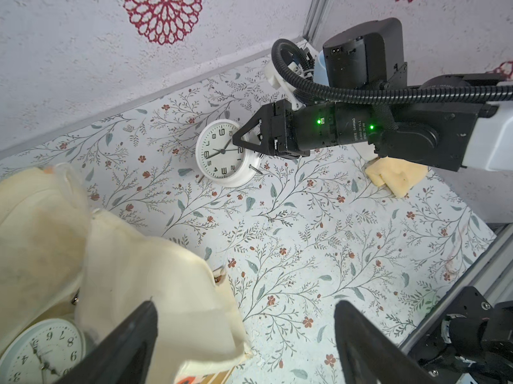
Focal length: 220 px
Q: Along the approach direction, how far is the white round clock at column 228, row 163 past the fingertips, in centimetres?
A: Roughly 29.3 centimetres
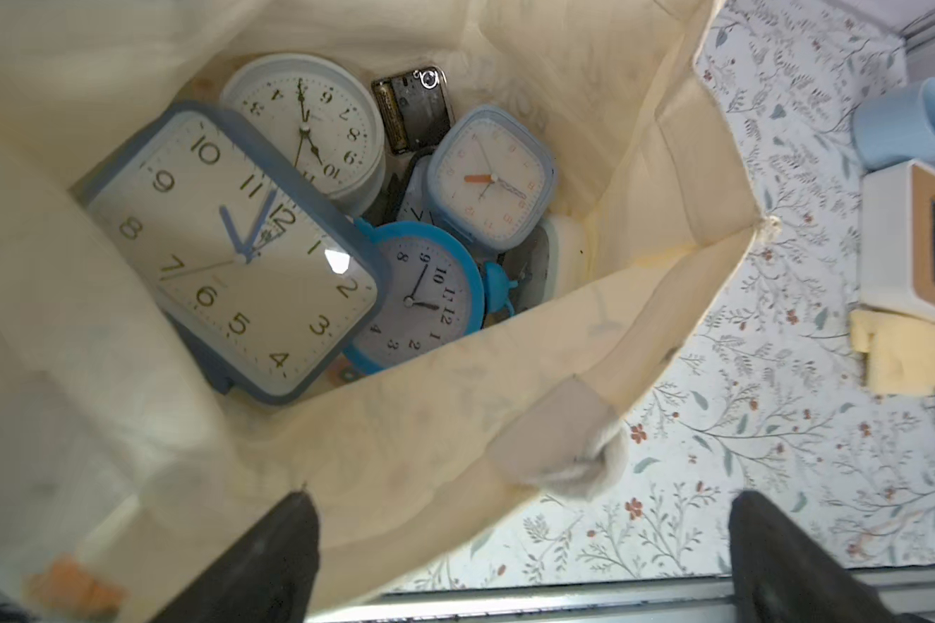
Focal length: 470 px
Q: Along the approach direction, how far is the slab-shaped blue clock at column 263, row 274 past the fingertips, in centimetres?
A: Roughly 15.8 centimetres
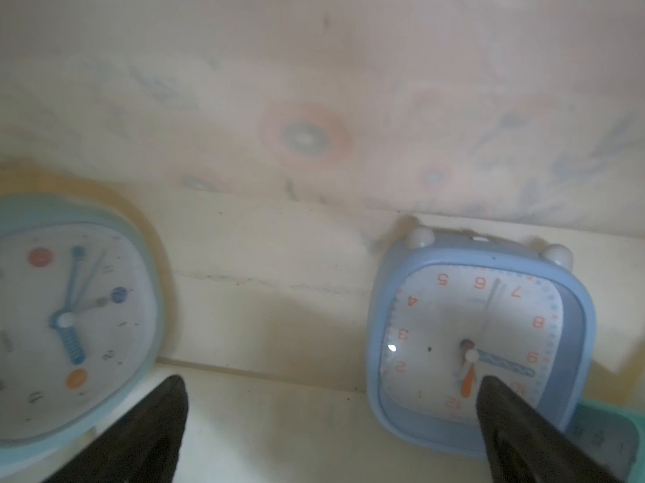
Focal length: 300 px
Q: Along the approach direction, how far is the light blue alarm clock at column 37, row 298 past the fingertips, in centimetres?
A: Roughly 3.9 centimetres
